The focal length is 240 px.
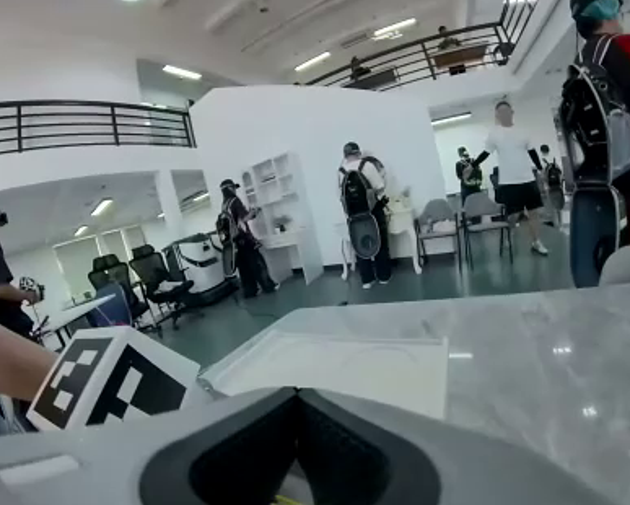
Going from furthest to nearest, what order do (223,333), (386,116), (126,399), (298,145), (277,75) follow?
(277,75) → (298,145) → (386,116) → (223,333) → (126,399)

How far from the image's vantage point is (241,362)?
0.288 metres

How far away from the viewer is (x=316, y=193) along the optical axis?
3.489 m

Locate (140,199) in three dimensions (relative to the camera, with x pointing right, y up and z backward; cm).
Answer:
(-337.6, 107.9, -414.0)

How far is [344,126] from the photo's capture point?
310.3 centimetres

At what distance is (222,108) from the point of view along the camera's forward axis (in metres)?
3.726

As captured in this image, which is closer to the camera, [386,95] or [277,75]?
[386,95]

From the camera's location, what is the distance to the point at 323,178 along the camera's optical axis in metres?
3.397

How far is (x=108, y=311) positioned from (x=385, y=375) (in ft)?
9.007

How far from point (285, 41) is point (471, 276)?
619.9 centimetres

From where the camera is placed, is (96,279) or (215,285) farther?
(215,285)

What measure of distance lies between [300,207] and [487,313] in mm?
3303

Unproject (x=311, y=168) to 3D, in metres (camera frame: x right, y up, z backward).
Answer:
(-0.040, 1.192, -3.420)

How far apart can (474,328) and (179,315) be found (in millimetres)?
3765

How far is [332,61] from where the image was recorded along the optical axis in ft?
15.577

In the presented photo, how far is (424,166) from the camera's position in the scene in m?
2.872

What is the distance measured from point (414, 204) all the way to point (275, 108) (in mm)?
2411

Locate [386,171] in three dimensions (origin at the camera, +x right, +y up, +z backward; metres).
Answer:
(0.920, 1.038, -3.057)

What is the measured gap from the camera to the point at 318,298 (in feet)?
9.136

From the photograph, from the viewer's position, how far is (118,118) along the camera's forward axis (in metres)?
3.045

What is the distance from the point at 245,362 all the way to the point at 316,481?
237 millimetres

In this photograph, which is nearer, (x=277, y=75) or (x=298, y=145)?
(x=298, y=145)

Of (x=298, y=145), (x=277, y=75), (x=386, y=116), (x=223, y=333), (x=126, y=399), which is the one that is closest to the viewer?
(x=126, y=399)
